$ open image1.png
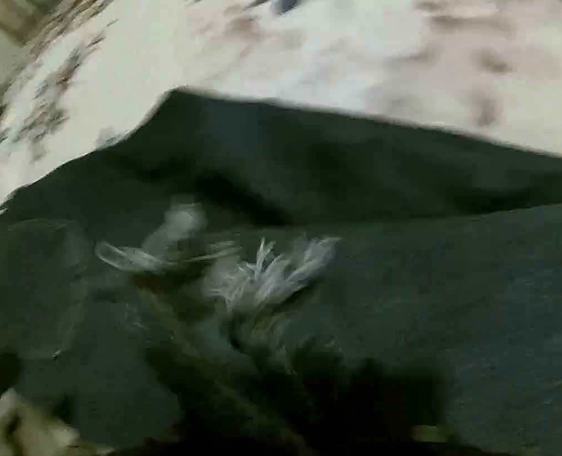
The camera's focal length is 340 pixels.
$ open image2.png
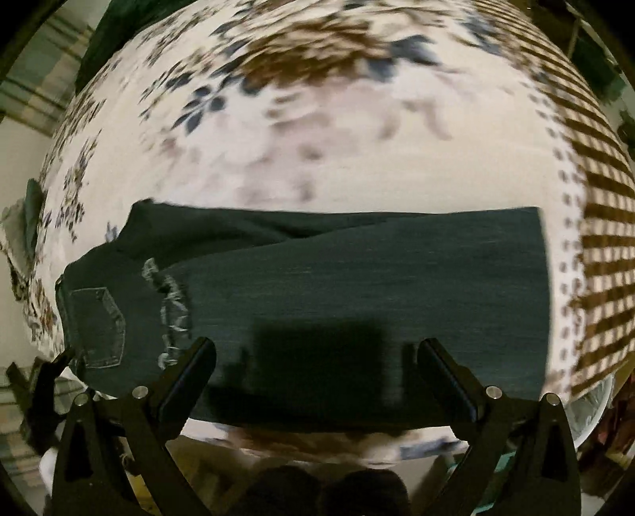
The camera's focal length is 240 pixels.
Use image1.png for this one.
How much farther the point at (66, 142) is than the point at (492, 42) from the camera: 178 millimeters.
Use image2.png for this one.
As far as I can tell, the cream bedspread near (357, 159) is 176 millimeters from the camera.
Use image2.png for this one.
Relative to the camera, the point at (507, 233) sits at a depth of 132 millimeters.
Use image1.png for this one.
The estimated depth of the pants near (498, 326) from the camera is 119 millimeters.
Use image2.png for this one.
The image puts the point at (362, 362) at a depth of 158 millimeters.
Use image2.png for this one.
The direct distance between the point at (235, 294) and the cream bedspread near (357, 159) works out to 144 millimeters.
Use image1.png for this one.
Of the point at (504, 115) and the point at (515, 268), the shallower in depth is the point at (515, 268).
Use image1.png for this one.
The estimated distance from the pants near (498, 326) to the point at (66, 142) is 438 millimeters.
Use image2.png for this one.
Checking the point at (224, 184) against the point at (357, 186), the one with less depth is the point at (357, 186).
